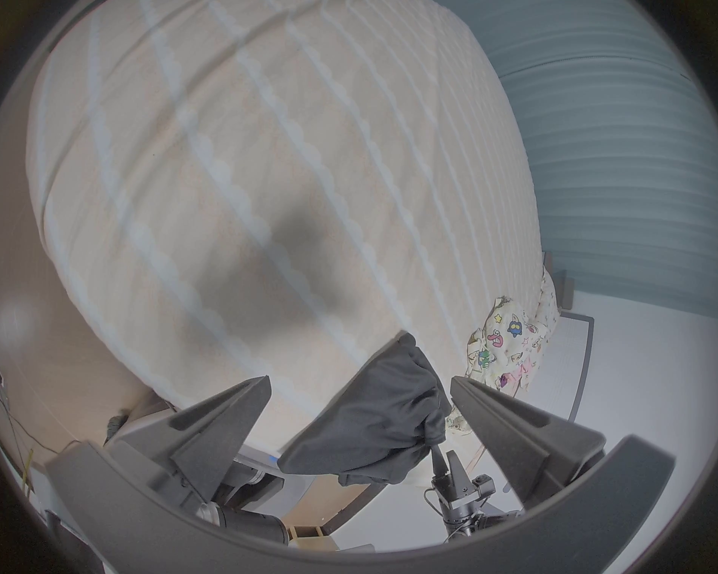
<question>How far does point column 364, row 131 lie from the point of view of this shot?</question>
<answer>18.2 cm</answer>
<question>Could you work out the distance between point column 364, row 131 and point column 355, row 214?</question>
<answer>9.9 cm</answer>
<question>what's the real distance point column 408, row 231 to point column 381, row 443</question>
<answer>30.0 cm</answer>
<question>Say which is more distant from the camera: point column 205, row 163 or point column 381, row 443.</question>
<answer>point column 381, row 443</answer>
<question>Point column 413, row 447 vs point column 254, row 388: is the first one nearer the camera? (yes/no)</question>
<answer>no</answer>
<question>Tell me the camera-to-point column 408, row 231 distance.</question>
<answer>23.8 cm</answer>
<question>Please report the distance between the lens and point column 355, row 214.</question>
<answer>19.2 cm</answer>
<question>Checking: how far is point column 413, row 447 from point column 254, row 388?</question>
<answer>34.8 cm</answer>
